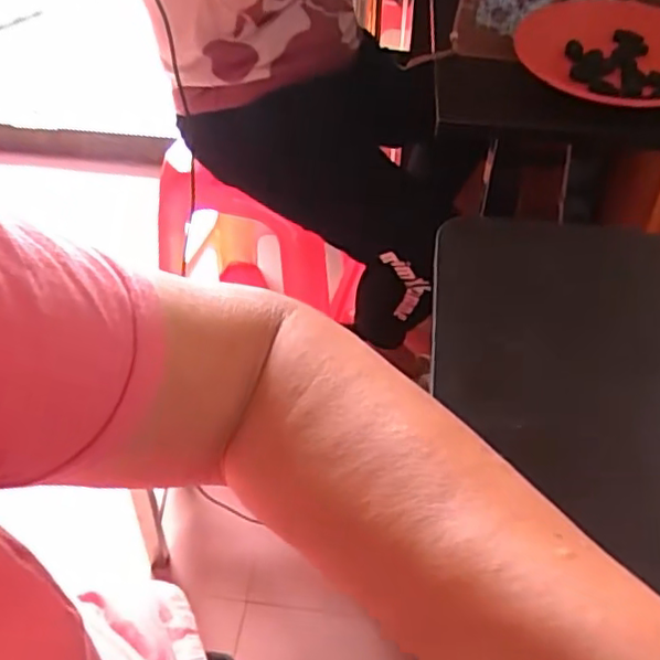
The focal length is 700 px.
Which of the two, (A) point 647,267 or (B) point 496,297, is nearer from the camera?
(A) point 647,267

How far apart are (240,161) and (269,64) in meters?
0.202

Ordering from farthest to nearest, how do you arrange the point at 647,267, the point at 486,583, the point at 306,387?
1. the point at 647,267
2. the point at 306,387
3. the point at 486,583

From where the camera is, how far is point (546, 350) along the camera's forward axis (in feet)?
1.980

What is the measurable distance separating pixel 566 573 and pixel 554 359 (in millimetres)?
414

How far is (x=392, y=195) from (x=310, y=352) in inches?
32.28

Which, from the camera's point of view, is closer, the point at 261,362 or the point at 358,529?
the point at 358,529

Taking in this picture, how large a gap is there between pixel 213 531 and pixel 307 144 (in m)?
0.672

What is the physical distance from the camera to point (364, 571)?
25.9 centimetres

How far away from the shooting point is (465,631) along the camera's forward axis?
22.6 centimetres

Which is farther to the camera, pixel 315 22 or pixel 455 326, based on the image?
pixel 315 22

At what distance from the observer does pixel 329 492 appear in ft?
0.865

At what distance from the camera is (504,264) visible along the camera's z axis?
54.7cm

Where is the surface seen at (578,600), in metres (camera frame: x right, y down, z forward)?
(0.072, 0.078, 0.207)

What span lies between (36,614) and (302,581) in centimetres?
94.2

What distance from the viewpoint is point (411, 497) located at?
0.807 ft

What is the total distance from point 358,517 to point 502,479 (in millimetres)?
53

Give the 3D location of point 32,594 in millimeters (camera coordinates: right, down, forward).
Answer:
(-85, 76, 206)

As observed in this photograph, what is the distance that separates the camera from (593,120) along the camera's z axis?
60.8 centimetres

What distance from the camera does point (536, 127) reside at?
24.21 inches

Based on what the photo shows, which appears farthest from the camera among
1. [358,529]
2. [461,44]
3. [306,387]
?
[461,44]

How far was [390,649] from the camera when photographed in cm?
103.6

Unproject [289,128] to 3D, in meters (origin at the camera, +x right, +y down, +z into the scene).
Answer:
(-0.060, -0.301, 1.029)
